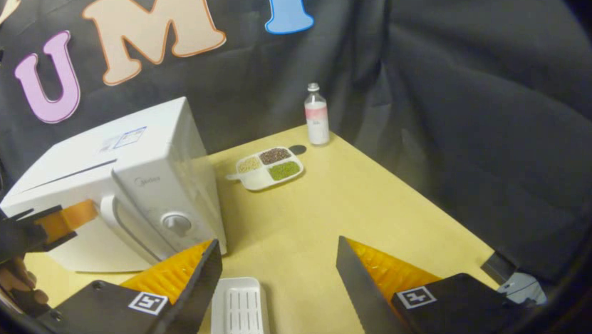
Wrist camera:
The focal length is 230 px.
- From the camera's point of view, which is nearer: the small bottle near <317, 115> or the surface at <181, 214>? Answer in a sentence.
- Between the small bottle near <317, 115> and the surface at <181, 214>, the one more in the foreground is the surface at <181, 214>.
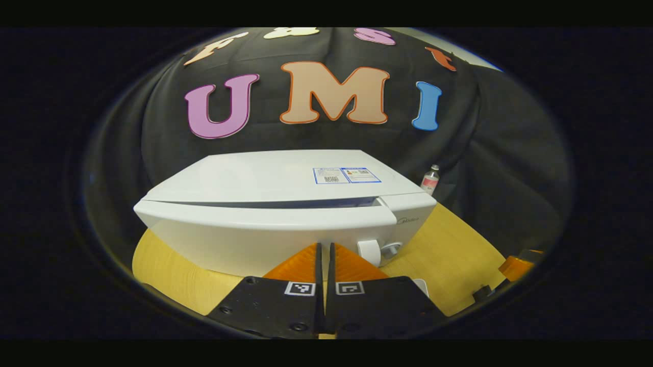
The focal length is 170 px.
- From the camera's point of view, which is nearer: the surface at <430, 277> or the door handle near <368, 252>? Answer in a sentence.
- Between the surface at <430, 277> and the door handle near <368, 252>, the one more in the foreground is the door handle near <368, 252>.
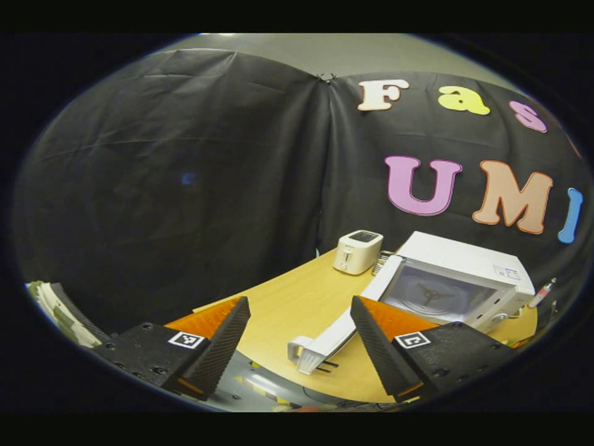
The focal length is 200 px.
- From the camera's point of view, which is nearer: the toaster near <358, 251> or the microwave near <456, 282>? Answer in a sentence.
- Between the toaster near <358, 251> and the microwave near <456, 282>, the one more in the foreground is the microwave.
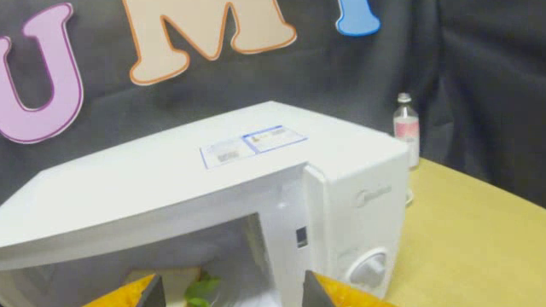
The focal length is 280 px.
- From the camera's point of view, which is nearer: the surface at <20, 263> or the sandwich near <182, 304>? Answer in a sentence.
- Between the surface at <20, 263> and the sandwich near <182, 304>, the one more in the foreground is the surface at <20, 263>.
